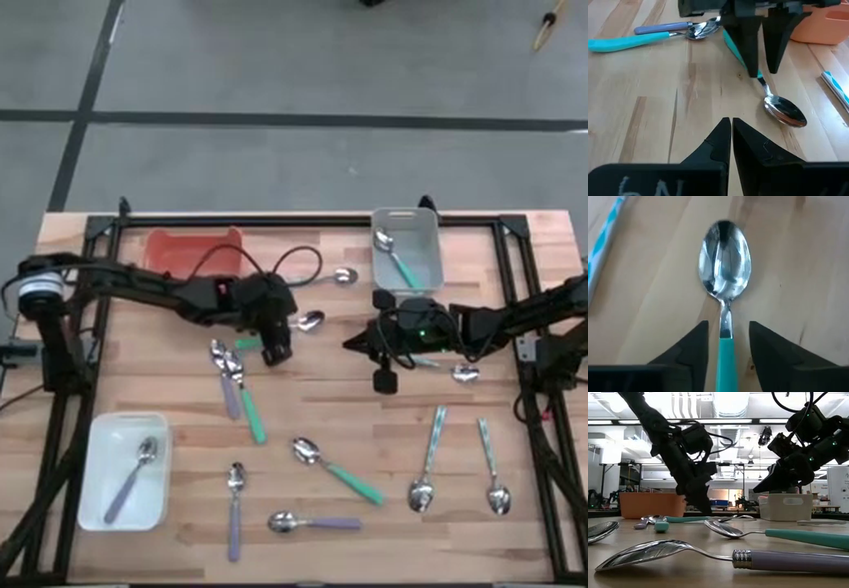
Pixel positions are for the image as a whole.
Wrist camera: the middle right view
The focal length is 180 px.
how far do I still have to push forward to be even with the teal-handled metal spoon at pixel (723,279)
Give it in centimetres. About 2.4 cm
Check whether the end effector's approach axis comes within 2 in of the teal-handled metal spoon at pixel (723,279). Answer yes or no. Yes
